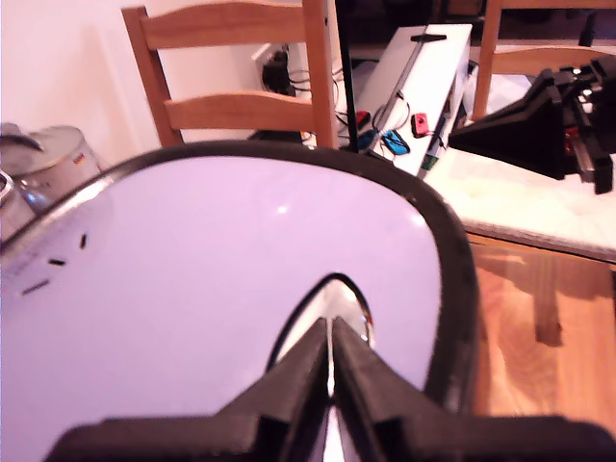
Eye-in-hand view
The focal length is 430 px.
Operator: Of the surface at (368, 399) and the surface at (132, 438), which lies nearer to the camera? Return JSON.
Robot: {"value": "surface at (132, 438)"}
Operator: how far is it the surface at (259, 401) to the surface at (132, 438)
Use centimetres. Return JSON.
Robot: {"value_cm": 3.2}
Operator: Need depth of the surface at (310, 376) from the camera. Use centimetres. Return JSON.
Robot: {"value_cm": 9.5}
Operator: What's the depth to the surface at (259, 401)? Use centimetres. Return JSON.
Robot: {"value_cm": 8.4}
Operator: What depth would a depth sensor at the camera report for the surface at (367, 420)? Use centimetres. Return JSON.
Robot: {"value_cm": 7.9}
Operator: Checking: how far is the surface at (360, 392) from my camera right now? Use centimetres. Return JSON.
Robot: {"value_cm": 8.7}
